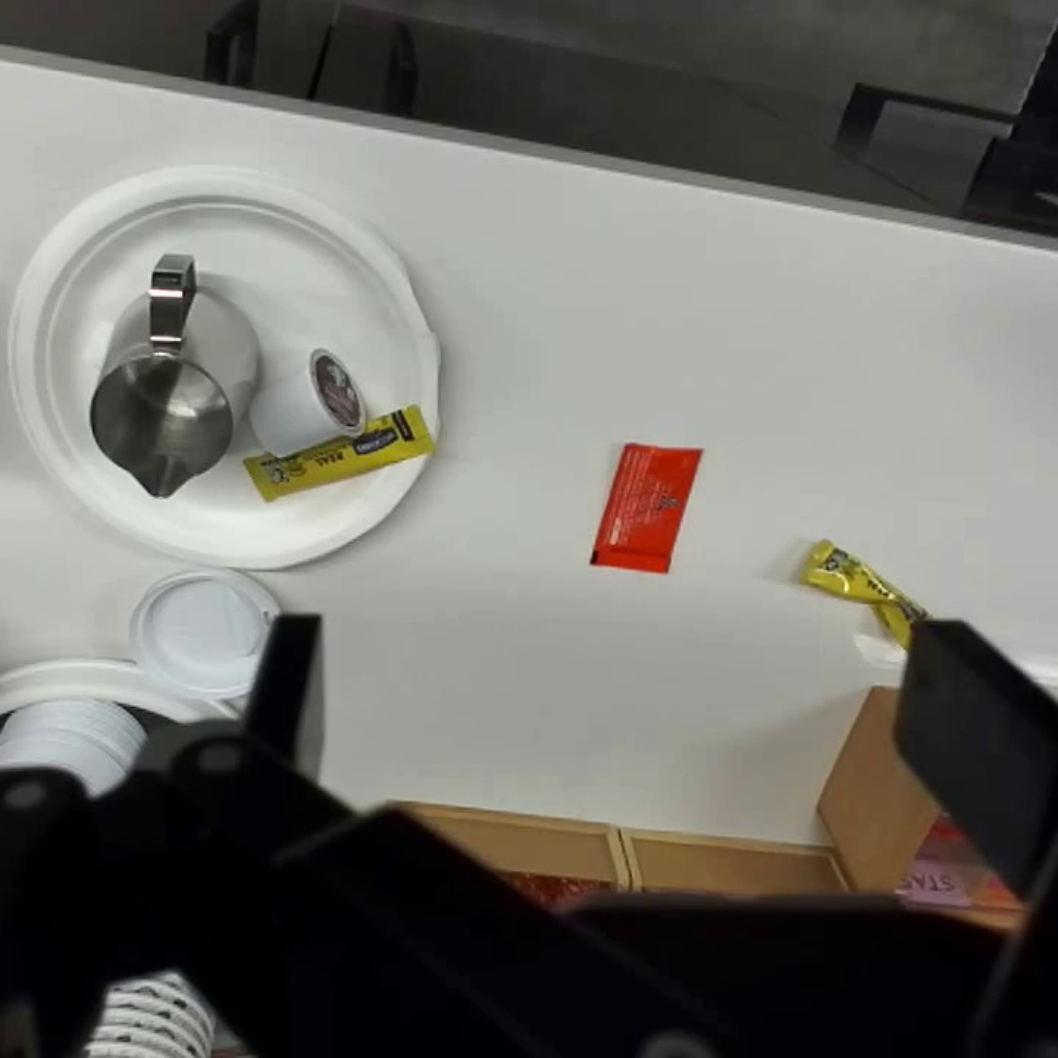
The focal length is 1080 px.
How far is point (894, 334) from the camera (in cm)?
58.1
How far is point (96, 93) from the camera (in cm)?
50.7
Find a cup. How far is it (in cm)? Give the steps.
Location: (312, 409)
Edges: (254, 432), (353, 383)
Size in the image = sqrt((353 - 254)^2 + (432 - 383)^2) = 110 px
Physical size: about 5.7 cm
Depth = focal length * physical size / size in the image = 1080 * 5.7 / 110 = 56.0 cm
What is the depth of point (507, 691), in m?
0.699
